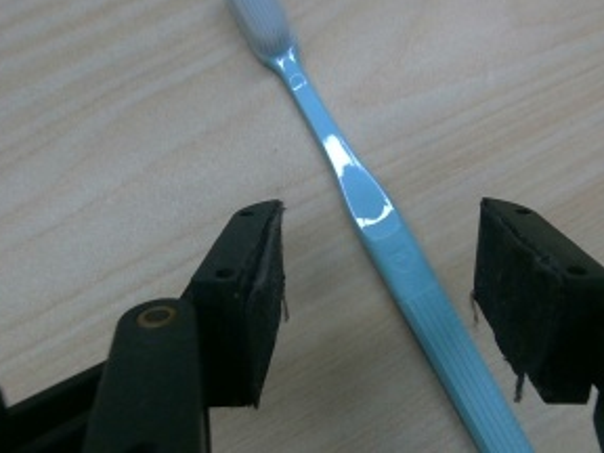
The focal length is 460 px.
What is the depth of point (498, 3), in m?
0.137
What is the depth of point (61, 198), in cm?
12.2
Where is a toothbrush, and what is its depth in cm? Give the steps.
Pixel: (259, 11)
Opposite edges: (351, 217), (386, 197)
Size in the image = sqrt((386 - 351)^2 + (217 - 197)^2) = 40 px
True size: about 1.1 cm
Depth = focal length * true size / size in the image = 460 * 1.1 / 40 = 12.7 cm
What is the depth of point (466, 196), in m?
0.131
